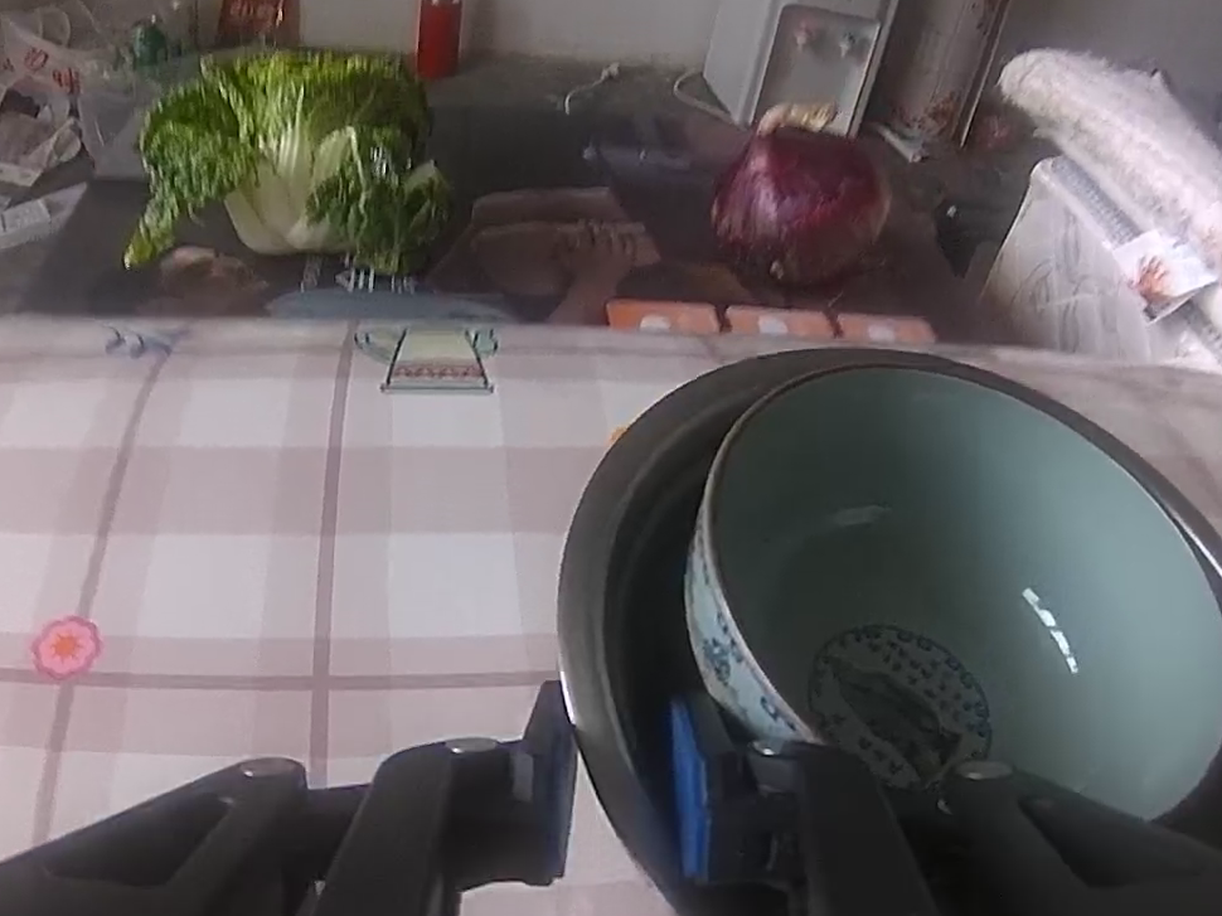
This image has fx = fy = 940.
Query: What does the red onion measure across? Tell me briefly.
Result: Looks like 8.9 cm.
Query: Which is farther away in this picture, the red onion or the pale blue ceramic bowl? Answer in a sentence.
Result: I think the red onion.
